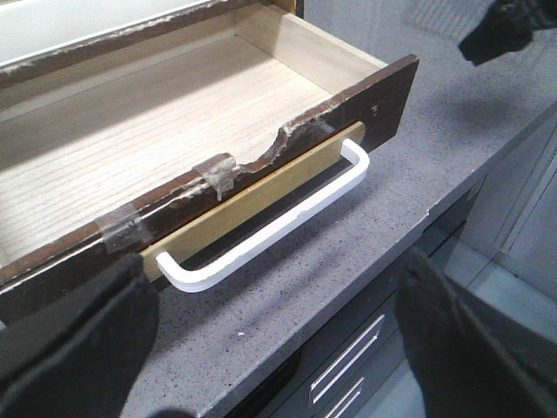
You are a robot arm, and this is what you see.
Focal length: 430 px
Next: depth of pixel column 189, row 57 minus depth of the white handle seen at column 262, row 245. Answer in inches. A rough figure will do. Leave out the unit.
8

Next: depth of the drawer seen at column 175, row 114 minus depth of pixel column 43, row 226. Answer in inches. A rough figure will do. Leave out the unit.
3

Next: depth of pixel column 49, row 25 minus depth of pixel column 102, row 367. Answer in inches. A rough figure will do. Leave out the unit.
8

Next: depth of pixel column 496, row 43 minus depth of pixel column 178, row 210. Answer in inches. A rough figure will do. Leave out the unit.
8

Measure how far pixel column 189, row 57 and the drawer seen at column 175, row 114 are from each other. Answer in inches. A rough figure will do. Leave out the unit.
4

